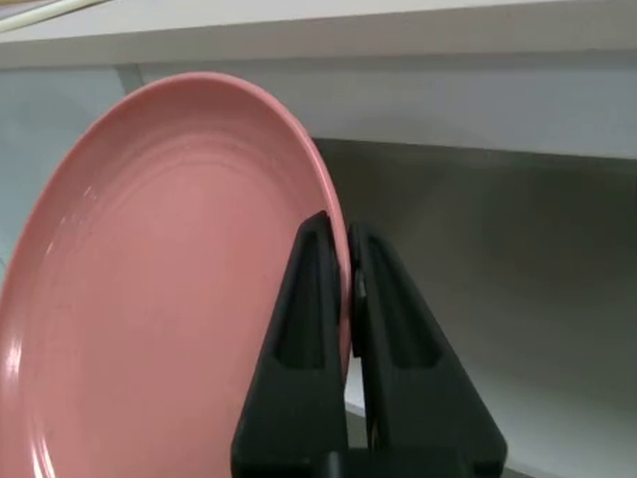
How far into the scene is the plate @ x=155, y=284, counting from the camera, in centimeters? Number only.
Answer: 16.6
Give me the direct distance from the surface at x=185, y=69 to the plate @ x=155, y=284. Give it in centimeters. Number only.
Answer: 14.2
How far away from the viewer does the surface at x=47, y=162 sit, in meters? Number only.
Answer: 0.403
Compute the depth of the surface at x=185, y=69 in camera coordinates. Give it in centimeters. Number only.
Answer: 25.5
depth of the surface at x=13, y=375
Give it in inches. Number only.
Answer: 7.0
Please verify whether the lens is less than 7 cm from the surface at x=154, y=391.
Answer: nope
